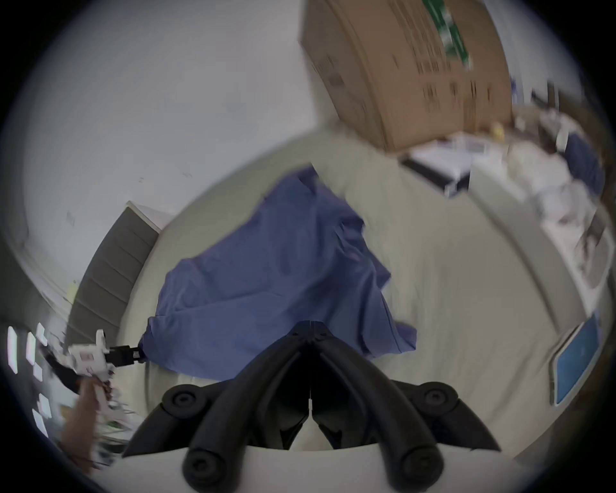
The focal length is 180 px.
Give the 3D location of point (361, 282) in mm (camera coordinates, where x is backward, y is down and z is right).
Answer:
(-213, 43, 65)

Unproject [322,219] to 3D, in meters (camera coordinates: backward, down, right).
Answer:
(-0.301, -0.045, 0.024)

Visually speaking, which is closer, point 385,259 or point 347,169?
point 385,259

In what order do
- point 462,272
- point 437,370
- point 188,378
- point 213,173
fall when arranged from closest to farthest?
point 437,370
point 462,272
point 188,378
point 213,173

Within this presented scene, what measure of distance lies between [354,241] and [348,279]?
0.061m

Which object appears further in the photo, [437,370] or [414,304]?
[414,304]

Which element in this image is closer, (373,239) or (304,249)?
(373,239)

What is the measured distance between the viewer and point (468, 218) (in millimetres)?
193

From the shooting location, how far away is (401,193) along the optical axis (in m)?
0.276

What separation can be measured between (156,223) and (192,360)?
1372mm

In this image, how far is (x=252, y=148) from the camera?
873 millimetres

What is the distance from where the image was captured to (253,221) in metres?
0.402

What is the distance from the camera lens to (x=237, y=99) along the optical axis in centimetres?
66.1

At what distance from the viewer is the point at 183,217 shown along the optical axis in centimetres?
86.9

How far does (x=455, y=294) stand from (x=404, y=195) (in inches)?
7.09

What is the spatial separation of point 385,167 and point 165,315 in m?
0.647

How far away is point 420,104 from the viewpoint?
10.87 inches

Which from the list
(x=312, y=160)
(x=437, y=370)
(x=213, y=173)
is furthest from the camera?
(x=213, y=173)

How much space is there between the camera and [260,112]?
2.405ft

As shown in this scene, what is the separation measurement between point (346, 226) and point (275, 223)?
0.147 metres

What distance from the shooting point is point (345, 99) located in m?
0.469

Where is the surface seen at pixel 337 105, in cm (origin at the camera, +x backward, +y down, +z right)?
(-60.7, -58.9, 12.5)

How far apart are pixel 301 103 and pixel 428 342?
100.5 centimetres
